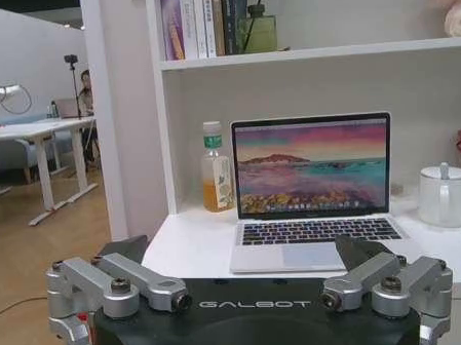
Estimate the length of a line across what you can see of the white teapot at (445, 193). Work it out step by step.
Real span ≈ 12.1 cm
Edge pixels: (445, 162), (445, 227)
Span in pixels = 227 − 162 = 65 px
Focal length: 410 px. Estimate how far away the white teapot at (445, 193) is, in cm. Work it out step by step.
Depth = focal length × real span / span in pixels = 410 × 12.1 / 65 = 76.3 cm
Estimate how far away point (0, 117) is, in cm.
428.3
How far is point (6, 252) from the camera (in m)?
2.722
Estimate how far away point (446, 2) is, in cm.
92.3
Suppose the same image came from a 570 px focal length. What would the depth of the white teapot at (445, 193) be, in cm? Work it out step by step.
Depth = focal length × real span / span in pixels = 570 × 12.1 / 65 = 106.1 cm
